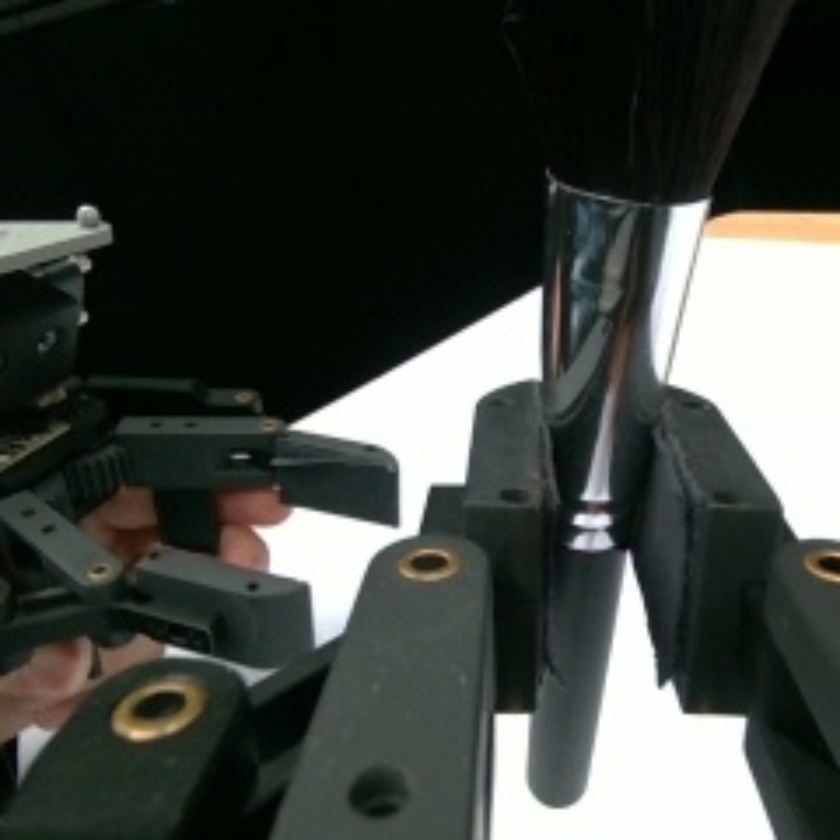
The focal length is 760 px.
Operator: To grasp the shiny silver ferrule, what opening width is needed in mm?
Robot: 14
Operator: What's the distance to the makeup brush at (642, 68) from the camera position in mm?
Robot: 65
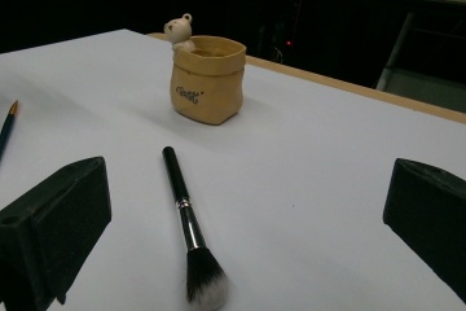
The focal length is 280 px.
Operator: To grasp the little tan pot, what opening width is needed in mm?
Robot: 77
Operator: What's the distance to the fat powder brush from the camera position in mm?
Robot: 150
